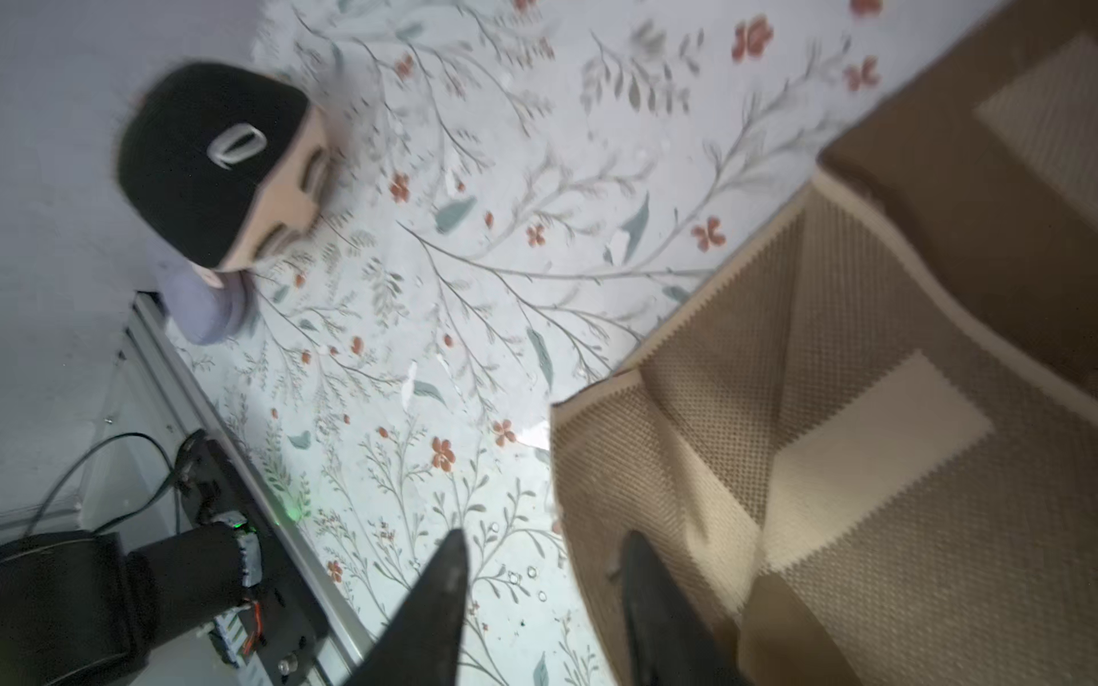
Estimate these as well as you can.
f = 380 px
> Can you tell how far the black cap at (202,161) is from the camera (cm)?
Maybe 21.1 cm.
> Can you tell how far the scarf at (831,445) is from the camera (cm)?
Maybe 14.3 cm.
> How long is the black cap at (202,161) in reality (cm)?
Around 10.2 cm long.
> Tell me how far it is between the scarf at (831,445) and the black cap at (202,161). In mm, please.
approx 329 mm
